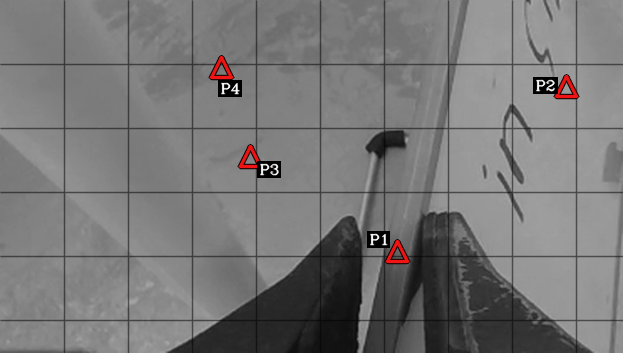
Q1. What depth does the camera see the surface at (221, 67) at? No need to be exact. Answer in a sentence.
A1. Its depth is about 19 in.

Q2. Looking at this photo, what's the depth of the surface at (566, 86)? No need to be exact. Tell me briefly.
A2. 10 in from the camera.

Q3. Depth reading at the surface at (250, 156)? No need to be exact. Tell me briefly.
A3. 18 in.

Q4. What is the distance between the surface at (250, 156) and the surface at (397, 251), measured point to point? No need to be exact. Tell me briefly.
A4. Best guess: 13 in.

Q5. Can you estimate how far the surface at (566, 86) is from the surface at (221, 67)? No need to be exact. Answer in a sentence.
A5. They're about 11 in apart.

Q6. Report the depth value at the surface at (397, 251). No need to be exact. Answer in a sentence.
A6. The depth is 5 in.

